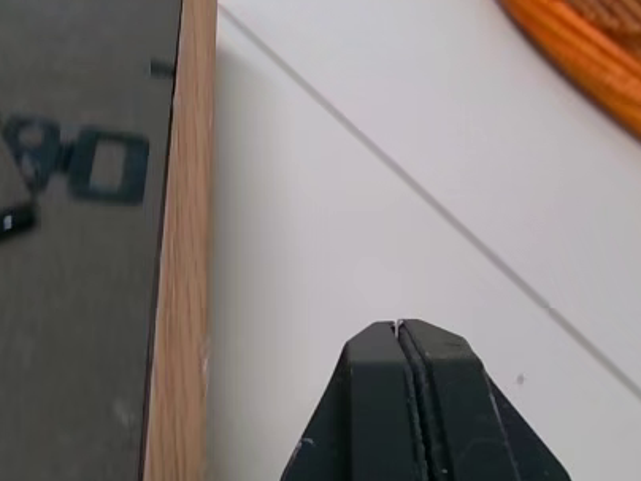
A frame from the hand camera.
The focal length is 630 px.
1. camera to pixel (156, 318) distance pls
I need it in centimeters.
~11.9 cm.
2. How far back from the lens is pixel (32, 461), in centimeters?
~9.8 cm.
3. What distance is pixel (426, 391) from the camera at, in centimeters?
~7.0 cm.
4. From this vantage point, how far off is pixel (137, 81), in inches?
~6.2 in.
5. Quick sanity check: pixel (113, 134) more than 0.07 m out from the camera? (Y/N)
Y.
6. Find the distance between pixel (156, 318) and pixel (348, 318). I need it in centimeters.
~5.9 cm.
